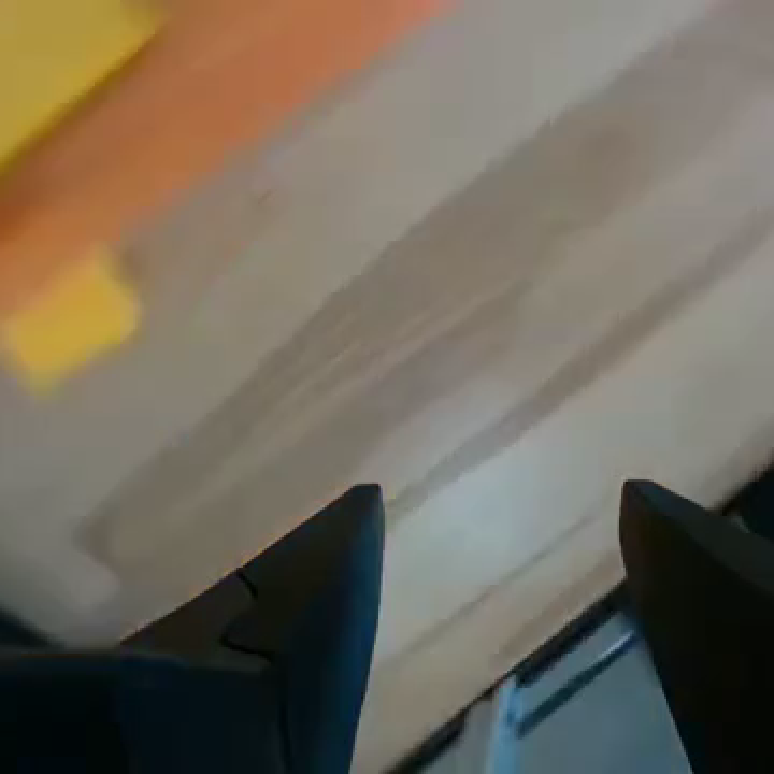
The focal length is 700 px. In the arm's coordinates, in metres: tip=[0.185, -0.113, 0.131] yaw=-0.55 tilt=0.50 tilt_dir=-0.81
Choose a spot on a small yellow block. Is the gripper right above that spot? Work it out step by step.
Small yellow block: at (65, 323)
Where the gripper would land: (259, 273)
Gap right in the image ≈ -0.059 m
Gap up in the image ≈ -0.002 m
Image right, in the arm's axes = (cos(yaw), sin(yaw)) = (cos(-0.55), sin(-0.55)) = (0.853, -0.523)
Image up, in the arm's axes = (-sin(yaw), cos(yaw)) = (0.523, 0.853)
Move = gap right × image right + gap up × image up = -0.059 × (0.853, -0.523) + (-0.002) × (0.523, 0.853) = (-0.051, 0.029) m
Goal = tip + move = (0.185, -0.113) + (-0.051, 0.029) = (0.134, -0.084) m
Length of the move = √((-0.051)² + 0.029²) = 0.059 m
Lined up (within 0.02 m)? 0.059 ≥ 0.02, so no
